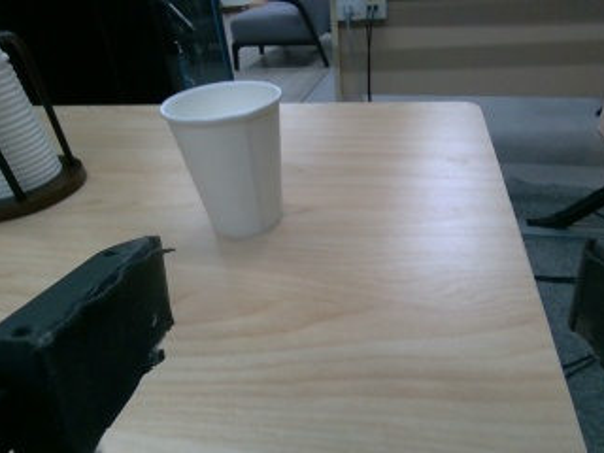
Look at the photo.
| sensor-to-spot at (x=314, y=48) distance (m) | 3.763 |
| the spot at (x=331, y=136) camera depth (m) | 0.424 |
| lens-to-cup at (x=229, y=155) distance (m) | 0.251 |
| Euclidean the spot at (x=259, y=136)–the cup at (x=229, y=155) (m) | 0.022 |
| the spot at (x=378, y=395)–the spot at (x=331, y=136) distance (m) | 0.296 |
| deeper object, the spot at (x=208, y=129) vs the spot at (x=559, y=80) | spot at (x=559, y=80) |
